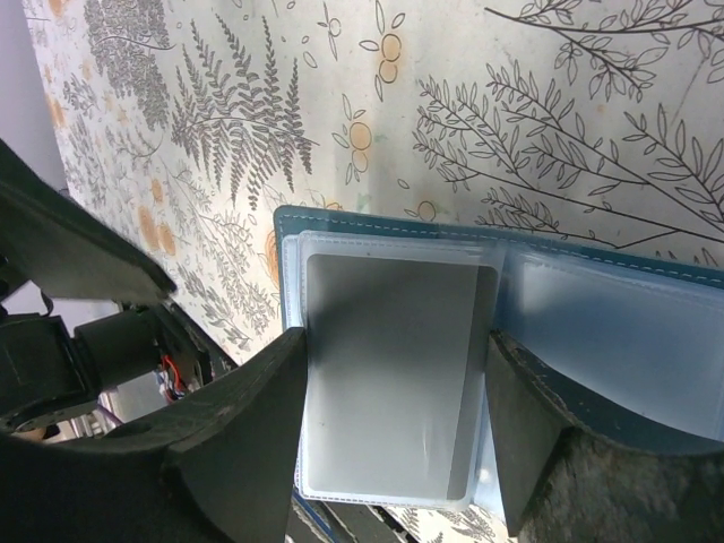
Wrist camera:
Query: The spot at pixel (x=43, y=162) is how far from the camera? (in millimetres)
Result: Roughly 634 mm.
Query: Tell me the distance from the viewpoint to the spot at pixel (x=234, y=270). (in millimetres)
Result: Around 324 mm.
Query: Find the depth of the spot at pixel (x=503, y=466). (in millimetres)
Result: Around 116 mm.
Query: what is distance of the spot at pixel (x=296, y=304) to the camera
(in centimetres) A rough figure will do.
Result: Estimated at 15 cm.
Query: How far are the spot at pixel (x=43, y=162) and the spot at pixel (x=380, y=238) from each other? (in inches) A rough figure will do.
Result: My estimate is 26 in.
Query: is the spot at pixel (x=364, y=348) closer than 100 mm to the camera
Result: no
